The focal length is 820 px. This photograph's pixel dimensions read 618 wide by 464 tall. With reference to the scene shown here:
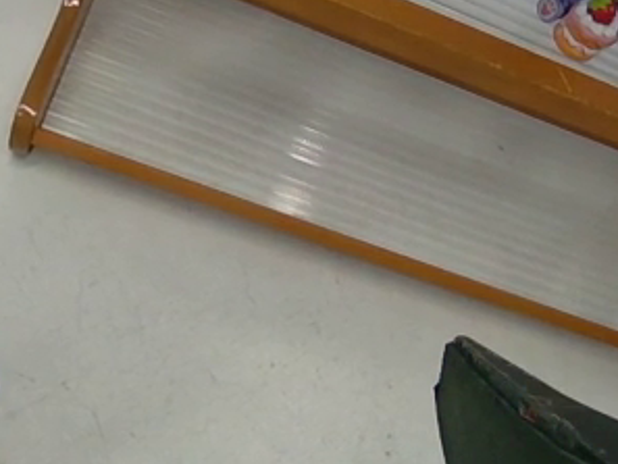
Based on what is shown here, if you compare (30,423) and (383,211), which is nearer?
(30,423)

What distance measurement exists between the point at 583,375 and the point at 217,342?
0.244 meters

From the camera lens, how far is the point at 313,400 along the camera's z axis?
459 millimetres

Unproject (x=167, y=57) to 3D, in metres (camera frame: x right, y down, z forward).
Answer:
(-0.092, -0.112, 0.525)

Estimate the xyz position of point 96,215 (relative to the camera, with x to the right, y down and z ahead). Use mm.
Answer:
(-122, -9, 461)

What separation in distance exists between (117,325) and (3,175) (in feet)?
0.355

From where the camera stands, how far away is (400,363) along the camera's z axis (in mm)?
492

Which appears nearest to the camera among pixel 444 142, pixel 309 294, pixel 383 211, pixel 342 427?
pixel 342 427

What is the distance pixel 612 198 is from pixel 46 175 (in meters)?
0.405

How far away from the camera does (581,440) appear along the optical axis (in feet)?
0.315

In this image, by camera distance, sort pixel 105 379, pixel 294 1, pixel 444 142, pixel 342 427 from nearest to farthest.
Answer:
1. pixel 294 1
2. pixel 105 379
3. pixel 342 427
4. pixel 444 142

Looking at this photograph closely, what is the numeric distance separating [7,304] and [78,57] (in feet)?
0.552

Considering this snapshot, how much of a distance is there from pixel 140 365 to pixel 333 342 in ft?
0.380

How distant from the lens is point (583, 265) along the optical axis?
1.897 ft

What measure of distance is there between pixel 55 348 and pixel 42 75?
0.149 metres

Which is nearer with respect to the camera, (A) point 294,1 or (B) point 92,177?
(A) point 294,1

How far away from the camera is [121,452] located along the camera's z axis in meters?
0.406

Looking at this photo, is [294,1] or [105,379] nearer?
[294,1]

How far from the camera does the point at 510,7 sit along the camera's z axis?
0.433 m

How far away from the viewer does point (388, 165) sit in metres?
0.553

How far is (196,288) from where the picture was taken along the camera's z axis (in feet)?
1.521

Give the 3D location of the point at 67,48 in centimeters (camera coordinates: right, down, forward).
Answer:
(-14.2, -10.8, 47.4)

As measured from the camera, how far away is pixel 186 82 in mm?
522
